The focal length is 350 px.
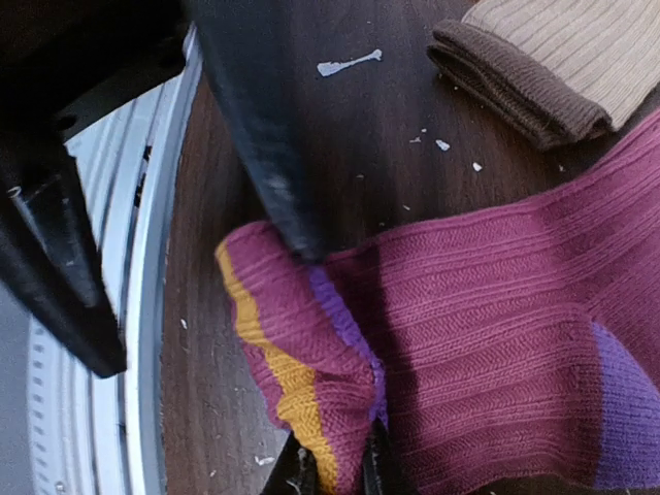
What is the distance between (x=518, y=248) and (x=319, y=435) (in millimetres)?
76

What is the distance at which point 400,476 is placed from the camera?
2.52 inches

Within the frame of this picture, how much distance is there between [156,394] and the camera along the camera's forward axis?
0.452ft

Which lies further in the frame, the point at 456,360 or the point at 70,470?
the point at 70,470

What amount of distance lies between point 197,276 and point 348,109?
0.310 ft

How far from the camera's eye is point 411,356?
9.4 cm

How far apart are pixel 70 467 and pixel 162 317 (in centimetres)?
11.9

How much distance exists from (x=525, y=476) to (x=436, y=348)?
52mm

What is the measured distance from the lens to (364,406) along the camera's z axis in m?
0.076

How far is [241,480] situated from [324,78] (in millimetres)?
172

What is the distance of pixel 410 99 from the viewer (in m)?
0.131

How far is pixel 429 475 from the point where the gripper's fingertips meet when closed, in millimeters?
29

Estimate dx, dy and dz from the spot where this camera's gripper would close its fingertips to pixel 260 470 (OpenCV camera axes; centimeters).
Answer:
(-2.9, 2.7, 1.5)

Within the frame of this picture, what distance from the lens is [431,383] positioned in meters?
0.091

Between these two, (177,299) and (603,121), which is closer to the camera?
(603,121)

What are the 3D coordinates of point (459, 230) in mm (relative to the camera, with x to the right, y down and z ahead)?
(38, -4, 102)

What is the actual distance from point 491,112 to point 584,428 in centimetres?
11.3

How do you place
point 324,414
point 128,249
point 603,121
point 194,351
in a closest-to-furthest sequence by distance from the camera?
point 324,414, point 603,121, point 194,351, point 128,249

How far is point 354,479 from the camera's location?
65 millimetres

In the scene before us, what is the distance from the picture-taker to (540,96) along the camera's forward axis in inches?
3.75

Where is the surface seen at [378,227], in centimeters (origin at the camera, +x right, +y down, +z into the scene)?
(1.5, -0.6, 12.0)

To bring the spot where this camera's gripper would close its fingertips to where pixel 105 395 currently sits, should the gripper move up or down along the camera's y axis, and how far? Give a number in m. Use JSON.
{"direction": "down", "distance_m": 0.021}

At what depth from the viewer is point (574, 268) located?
0.294ft

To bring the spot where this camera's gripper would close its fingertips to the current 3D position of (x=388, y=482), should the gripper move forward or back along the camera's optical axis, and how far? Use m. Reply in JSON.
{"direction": "back", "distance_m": 0.028}

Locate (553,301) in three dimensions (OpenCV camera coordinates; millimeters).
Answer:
(63, 16, 87)

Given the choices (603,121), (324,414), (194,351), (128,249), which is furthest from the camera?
(128,249)

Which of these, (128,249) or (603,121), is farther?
(128,249)
